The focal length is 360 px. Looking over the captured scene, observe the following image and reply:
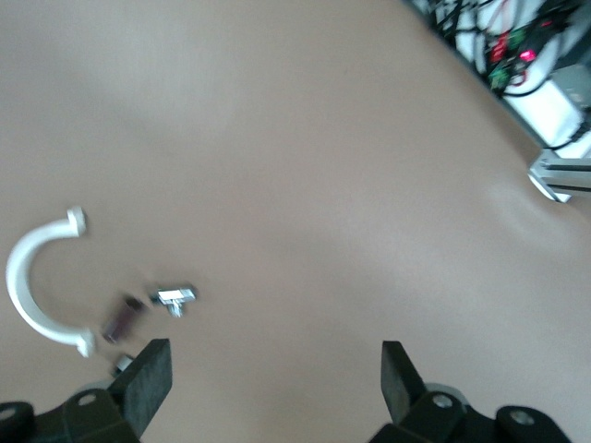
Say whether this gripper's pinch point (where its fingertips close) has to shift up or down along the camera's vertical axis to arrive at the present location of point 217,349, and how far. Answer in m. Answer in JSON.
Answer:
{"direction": "down", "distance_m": 0.123}

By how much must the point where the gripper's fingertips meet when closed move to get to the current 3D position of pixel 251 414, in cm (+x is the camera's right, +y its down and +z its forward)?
(-6.3, 23.6, 39.6)

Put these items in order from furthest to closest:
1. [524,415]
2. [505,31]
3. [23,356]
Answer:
1. [23,356]
2. [505,31]
3. [524,415]

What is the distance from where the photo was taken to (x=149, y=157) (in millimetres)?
475

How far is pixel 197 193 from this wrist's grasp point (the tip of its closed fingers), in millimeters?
366

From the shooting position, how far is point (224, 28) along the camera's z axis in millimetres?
456

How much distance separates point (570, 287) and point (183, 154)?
2.088 ft

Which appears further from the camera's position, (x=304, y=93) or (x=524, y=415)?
(x=304, y=93)

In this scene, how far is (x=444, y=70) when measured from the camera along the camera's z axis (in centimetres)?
49.4

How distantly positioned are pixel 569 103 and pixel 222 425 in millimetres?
697

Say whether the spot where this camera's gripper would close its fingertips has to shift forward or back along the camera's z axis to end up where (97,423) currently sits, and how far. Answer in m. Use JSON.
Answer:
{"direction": "back", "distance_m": 0.072}

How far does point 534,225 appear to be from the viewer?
0.551 metres

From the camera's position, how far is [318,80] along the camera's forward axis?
47.9 centimetres

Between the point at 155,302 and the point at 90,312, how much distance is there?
9.9cm

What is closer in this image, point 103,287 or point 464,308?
point 103,287

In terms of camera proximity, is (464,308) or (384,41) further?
(464,308)

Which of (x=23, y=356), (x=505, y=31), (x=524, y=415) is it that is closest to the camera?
(x=524, y=415)

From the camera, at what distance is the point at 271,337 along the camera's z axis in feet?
1.770

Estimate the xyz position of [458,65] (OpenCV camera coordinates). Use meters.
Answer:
(0.223, -0.224, 0.495)

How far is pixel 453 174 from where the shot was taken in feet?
1.714

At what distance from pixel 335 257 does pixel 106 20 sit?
0.430 meters

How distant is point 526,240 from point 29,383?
775 mm

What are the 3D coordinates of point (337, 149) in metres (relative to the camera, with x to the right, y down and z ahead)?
(0.054, -0.105, 0.499)

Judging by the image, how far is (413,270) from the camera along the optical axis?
544 mm

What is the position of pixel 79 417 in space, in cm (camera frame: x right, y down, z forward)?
(-5.9, 5.2, 9.6)

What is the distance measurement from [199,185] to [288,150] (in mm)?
131

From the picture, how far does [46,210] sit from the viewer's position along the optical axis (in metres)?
0.474
